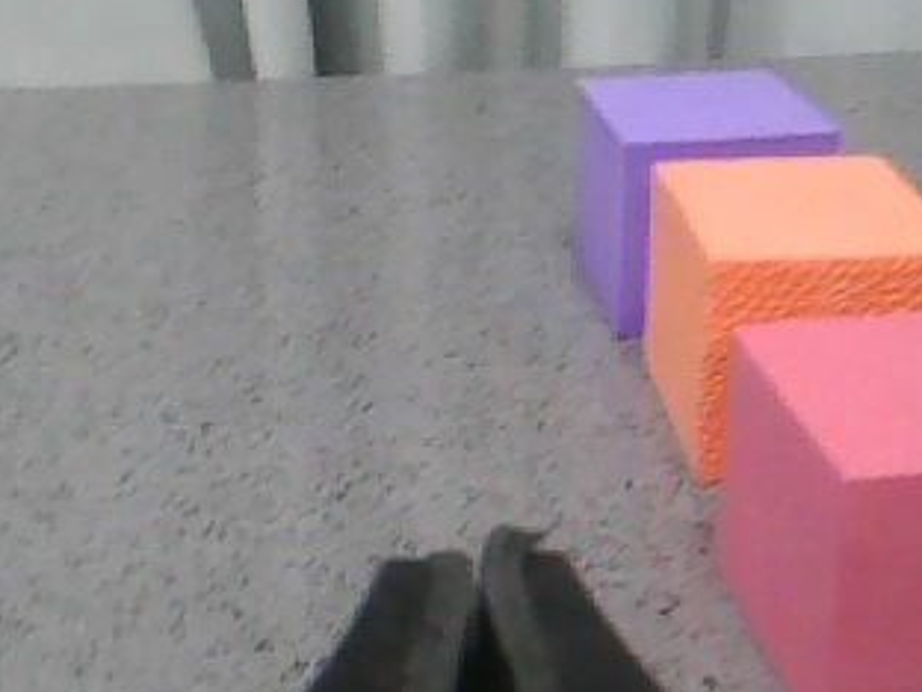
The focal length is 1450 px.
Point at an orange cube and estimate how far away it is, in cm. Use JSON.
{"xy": [757, 238], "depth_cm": 33.0}
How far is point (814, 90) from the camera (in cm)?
62.2
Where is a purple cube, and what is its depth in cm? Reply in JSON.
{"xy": [639, 119], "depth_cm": 40.6}
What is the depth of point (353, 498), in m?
0.340
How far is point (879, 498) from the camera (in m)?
0.241
